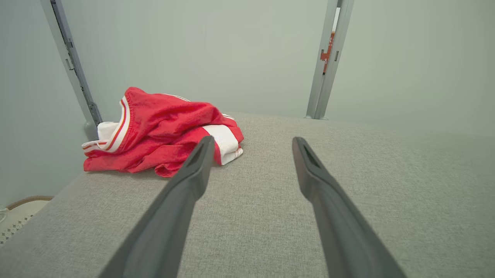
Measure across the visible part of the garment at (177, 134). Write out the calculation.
Real size ≈ 25.6 cm
Endpoints: (97, 128), (243, 139)
Size in pixels = sqrt((243 - 97)^2 + (139 - 128)^2) = 146 px
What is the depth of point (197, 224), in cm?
21.8
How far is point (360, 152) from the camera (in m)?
0.338
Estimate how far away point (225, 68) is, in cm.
73.5
